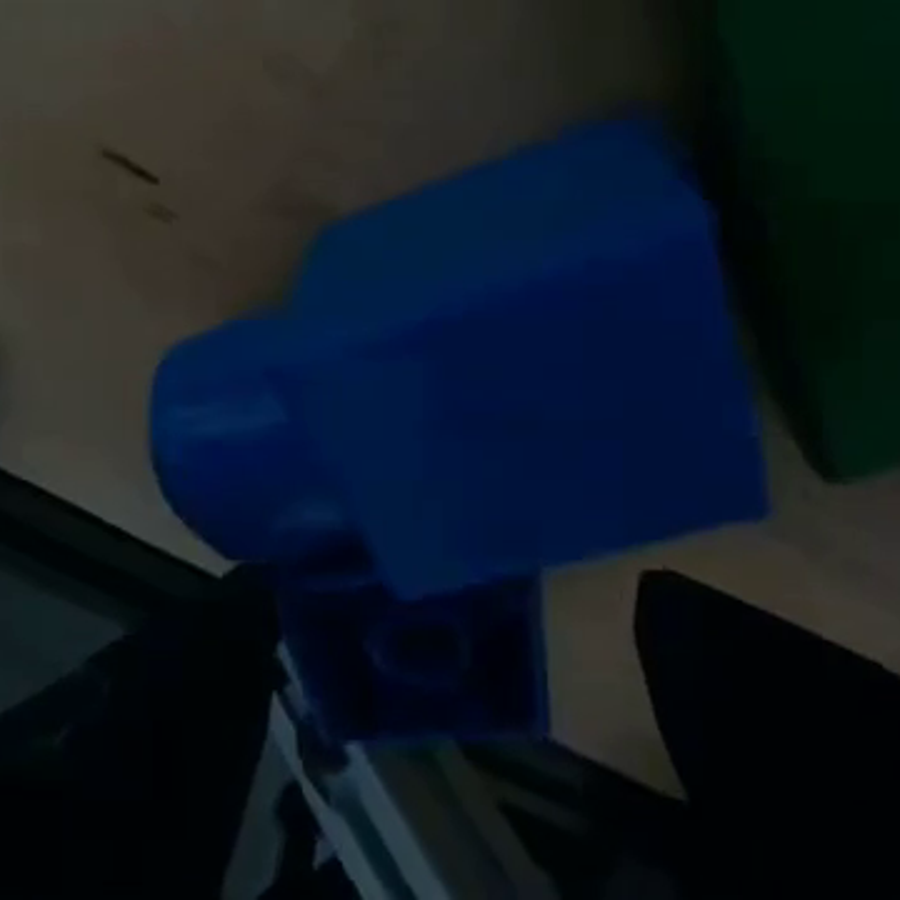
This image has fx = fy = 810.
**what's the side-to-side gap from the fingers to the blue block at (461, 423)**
I'd say 0.004 m left.

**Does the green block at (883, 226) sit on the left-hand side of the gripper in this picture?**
No.

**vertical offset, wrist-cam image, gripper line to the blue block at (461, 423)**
The blue block at (461, 423) is 0.034 m up.

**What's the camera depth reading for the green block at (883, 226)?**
The green block at (883, 226) sits about 0.073 m away.

